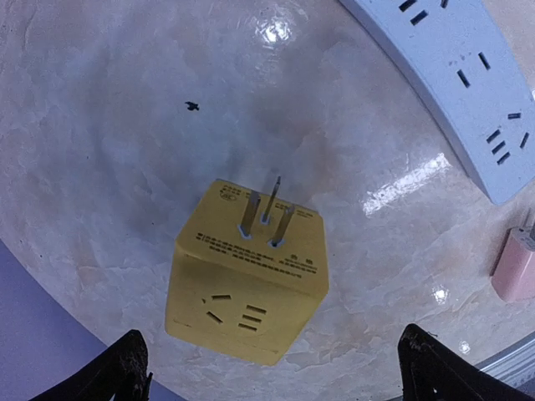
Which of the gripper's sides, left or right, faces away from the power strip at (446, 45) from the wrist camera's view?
left
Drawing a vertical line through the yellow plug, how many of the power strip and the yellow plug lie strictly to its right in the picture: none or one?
one
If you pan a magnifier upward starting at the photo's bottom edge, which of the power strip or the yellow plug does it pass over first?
the yellow plug
